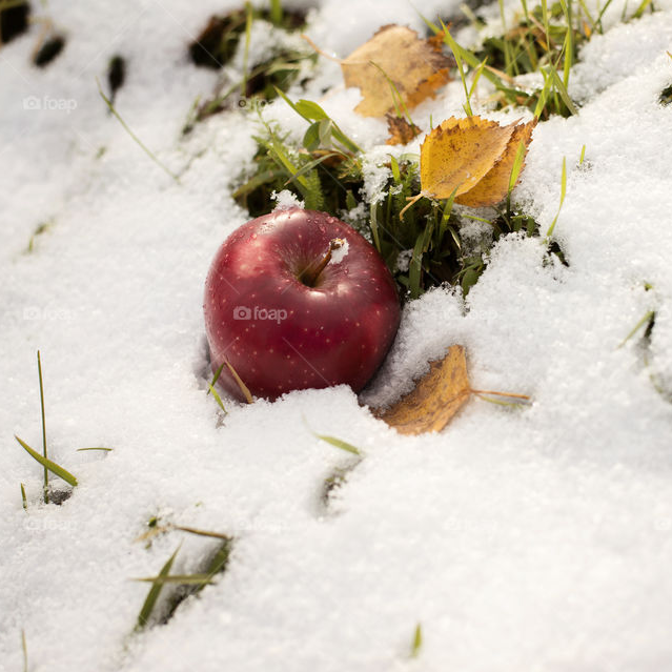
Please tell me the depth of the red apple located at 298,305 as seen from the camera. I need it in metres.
0.294 metres
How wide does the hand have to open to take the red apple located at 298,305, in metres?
0.072 metres
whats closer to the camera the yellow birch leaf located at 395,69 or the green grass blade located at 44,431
The green grass blade
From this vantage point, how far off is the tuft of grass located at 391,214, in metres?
0.340 metres
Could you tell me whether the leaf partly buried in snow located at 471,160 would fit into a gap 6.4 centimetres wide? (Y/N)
Y
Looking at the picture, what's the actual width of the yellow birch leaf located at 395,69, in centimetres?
3.9 centimetres
